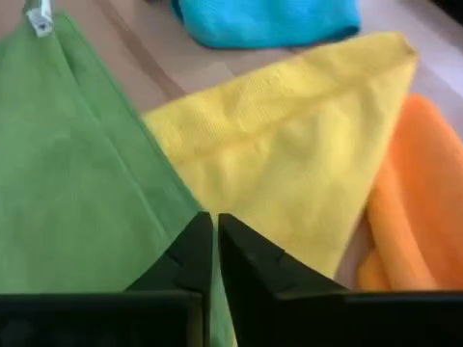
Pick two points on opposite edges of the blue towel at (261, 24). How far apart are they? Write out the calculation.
Real size: about 13.8 cm
Edge pixels: (183, 24), (359, 24)
Apparent size = 359 - 183 = 176 px
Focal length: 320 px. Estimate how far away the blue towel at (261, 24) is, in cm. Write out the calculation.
Depth = focal length * real size / apparent size = 320 * 13.8 / 176 = 25.1 cm
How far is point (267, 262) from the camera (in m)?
0.070
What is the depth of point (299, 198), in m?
0.194
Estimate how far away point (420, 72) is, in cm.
24.6
